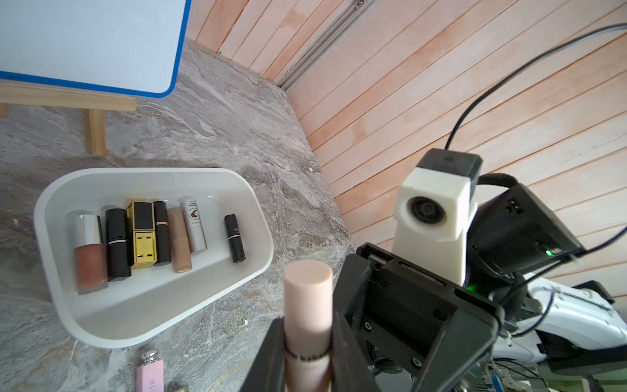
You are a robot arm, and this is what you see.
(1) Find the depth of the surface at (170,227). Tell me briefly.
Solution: Roughly 29.5 centimeters from the viewpoint.
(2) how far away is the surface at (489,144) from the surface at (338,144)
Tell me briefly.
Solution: Roughly 41.6 centimeters in a straight line.
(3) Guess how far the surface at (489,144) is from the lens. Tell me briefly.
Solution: Its depth is about 56.9 centimeters.
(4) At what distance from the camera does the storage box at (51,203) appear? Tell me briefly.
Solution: 19.4 centimeters from the camera.
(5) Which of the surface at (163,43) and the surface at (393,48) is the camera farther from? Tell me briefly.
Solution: The farther one is the surface at (393,48).
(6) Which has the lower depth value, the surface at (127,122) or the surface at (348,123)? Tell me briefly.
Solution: It's the surface at (127,122).
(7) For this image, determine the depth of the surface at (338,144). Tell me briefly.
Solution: Roughly 75.9 centimeters.
